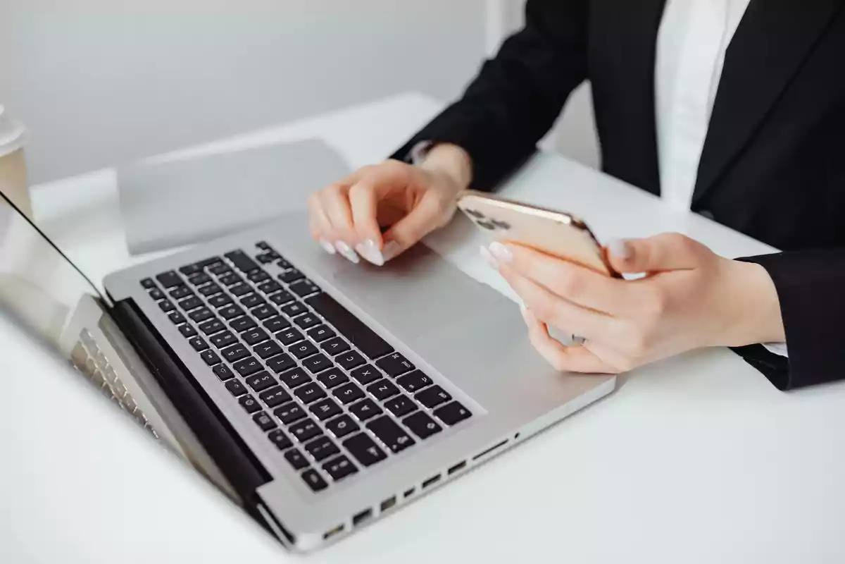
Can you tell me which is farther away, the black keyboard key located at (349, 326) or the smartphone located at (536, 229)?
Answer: black keyboard key
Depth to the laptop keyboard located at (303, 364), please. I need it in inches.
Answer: 32.6
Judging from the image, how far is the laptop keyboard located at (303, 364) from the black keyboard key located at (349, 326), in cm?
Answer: 6.2
